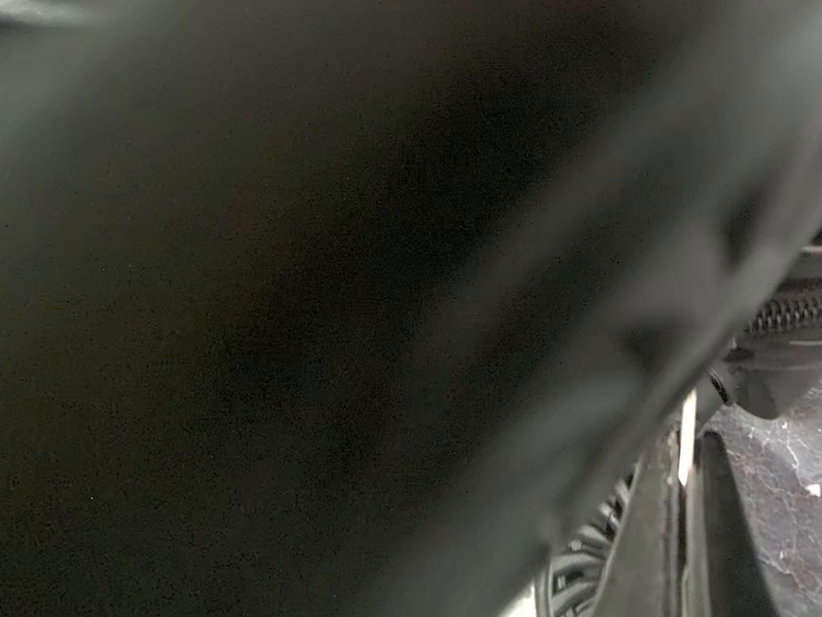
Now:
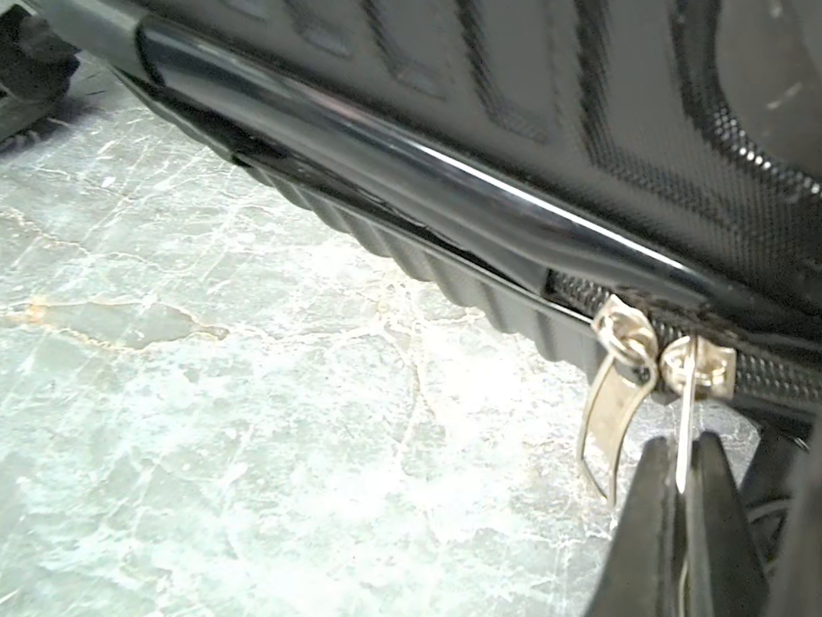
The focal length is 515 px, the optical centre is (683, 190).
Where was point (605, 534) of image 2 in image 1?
moved
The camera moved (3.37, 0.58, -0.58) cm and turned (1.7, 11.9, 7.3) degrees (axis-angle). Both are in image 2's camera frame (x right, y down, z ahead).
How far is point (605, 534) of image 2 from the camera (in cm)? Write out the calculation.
Same point in image 1: it moved, so can't triangulate
Estimated depth ~ 7.0 cm
